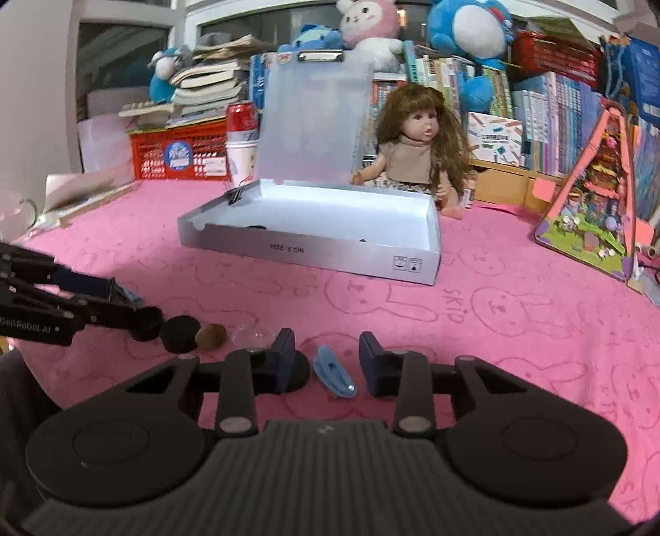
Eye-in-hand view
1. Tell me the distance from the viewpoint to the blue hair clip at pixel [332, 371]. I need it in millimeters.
179
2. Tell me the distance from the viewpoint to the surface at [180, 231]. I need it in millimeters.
338
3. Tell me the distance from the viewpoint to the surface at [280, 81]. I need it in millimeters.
559
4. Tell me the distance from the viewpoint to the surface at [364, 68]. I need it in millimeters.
513
